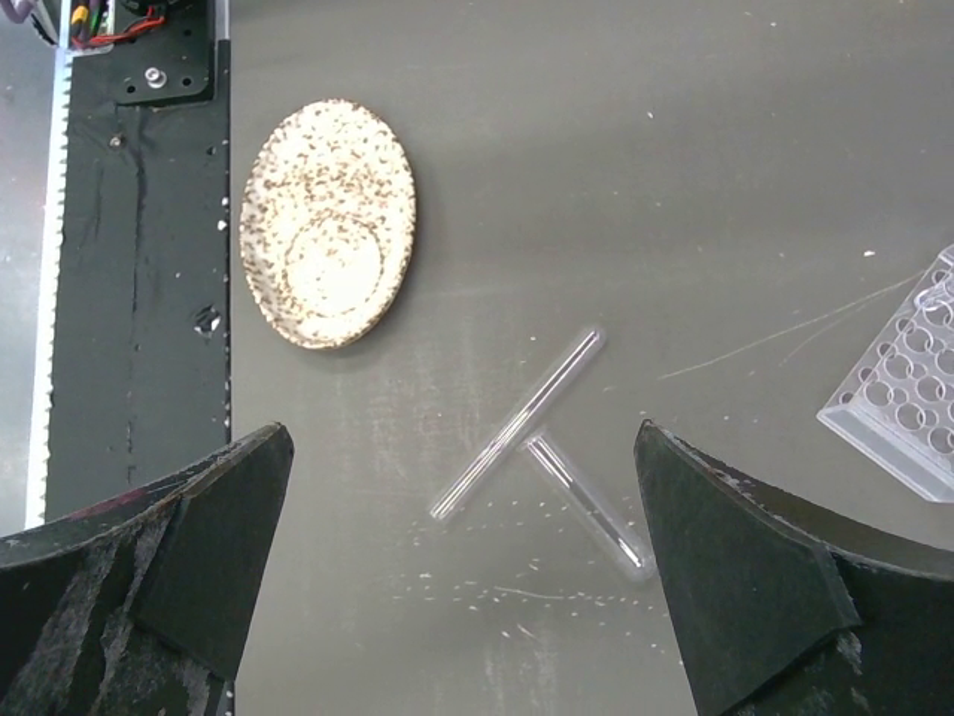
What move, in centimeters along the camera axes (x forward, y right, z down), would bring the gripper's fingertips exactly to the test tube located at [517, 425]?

(20.0, 2.8, 1.7)

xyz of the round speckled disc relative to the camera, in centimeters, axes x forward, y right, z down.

(37.5, -9.7, -8.0)

